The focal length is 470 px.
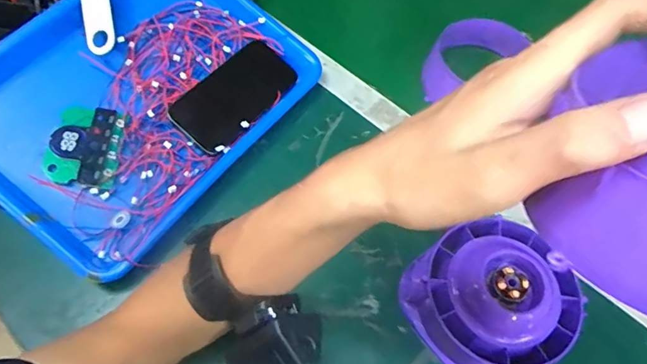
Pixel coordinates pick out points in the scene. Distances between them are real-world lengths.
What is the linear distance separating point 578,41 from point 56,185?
0.444 metres

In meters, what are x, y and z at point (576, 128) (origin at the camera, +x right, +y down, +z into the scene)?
(0.074, -0.016, 0.137)

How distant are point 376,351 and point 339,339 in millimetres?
35

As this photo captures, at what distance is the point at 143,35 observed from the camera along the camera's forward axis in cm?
51.0

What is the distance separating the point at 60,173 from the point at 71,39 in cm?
14.9

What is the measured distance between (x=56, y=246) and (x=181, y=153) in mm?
143

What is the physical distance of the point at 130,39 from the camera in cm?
50.8

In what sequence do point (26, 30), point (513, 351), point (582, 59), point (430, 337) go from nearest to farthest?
1. point (582, 59)
2. point (513, 351)
3. point (430, 337)
4. point (26, 30)

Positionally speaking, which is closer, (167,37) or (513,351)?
(513,351)

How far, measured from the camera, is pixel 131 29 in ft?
1.731

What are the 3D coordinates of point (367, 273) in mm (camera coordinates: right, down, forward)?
(42, 89, 450)

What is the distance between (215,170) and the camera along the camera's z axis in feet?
1.529

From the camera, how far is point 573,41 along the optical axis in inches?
7.09

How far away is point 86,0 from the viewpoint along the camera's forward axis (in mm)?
497

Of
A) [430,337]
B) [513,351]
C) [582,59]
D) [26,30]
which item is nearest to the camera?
[582,59]

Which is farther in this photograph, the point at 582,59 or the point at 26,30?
the point at 26,30

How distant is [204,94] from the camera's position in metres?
0.508

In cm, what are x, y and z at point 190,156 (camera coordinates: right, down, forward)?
(-13.8, -2.7, 48.1)

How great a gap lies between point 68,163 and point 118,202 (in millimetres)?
60

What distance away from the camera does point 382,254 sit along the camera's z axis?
18.33 inches

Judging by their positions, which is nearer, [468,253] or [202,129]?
[468,253]

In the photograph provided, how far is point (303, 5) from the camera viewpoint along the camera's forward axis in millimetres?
982
